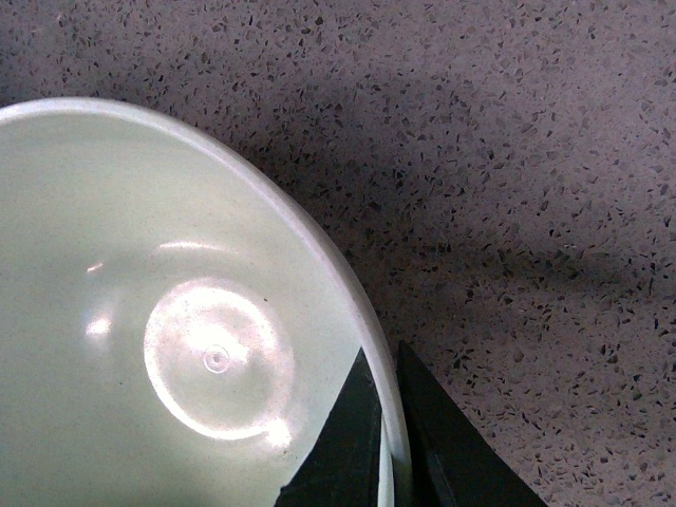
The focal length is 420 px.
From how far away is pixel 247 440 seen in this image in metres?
0.136

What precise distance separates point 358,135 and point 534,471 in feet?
0.388

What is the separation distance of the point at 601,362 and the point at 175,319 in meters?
0.133

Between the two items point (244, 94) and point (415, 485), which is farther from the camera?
point (244, 94)

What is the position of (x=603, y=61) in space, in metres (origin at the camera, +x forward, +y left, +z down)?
(0.126, -0.080, -0.060)

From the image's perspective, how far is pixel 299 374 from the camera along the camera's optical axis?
13.2cm

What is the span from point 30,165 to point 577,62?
0.503 ft

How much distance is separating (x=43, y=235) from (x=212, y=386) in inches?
2.66

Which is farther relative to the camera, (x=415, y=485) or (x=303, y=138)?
(x=303, y=138)

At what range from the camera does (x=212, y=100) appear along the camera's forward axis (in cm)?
14.6

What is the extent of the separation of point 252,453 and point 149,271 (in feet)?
0.222

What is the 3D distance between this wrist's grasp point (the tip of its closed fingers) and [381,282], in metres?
0.038

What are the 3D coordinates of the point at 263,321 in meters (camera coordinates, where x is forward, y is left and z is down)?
(0.134, 0.024, 0.020)

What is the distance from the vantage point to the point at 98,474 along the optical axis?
0.133 meters

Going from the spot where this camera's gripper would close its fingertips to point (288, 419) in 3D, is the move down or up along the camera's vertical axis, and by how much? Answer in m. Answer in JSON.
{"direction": "down", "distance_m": 0.029}

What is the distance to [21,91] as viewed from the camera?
0.159m

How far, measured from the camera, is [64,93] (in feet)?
0.511

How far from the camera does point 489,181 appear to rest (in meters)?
0.131

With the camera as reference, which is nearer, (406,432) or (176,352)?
(406,432)

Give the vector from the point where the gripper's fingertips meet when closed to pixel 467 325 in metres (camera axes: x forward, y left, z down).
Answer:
(0.031, -0.032, -0.002)

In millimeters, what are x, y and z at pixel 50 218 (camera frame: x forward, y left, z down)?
(117, 81, -11)

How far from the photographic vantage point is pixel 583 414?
0.410 feet

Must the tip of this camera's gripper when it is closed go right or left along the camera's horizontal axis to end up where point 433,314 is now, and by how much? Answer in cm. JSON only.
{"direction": "right", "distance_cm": 2.2}

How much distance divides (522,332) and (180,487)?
120 mm

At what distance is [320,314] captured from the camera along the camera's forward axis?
0.124 metres
